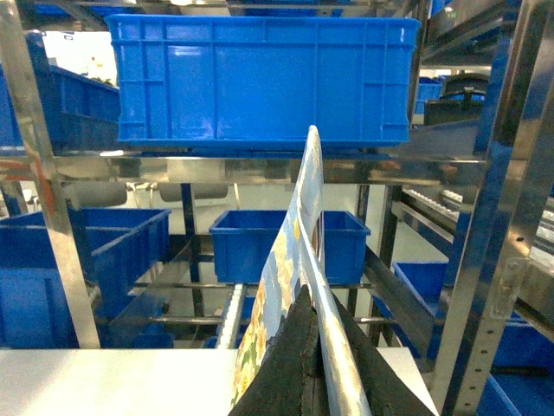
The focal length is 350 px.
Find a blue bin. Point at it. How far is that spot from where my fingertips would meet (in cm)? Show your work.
Where the fingertips would meet: pixel (314, 292), depth ≈ 10.1 cm
Blue bin: pixel (260, 78), depth ≈ 46.1 cm
Ahead = object depth − fingertip depth = 46.1 − 10.1 = 36.0 cm
Right of the fingertips ≈ -3.9 cm
Down from the fingertips ≈ -20.3 cm
Distance = √(ahead² + right² + down²) = √(36.0² + (-3.9)² + (-20.3)²) = 41.5 cm
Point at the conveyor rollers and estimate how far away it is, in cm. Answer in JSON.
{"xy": [231, 316], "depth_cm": 84.3}
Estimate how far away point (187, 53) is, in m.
0.453
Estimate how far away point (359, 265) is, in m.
1.066
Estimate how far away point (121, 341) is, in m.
0.714
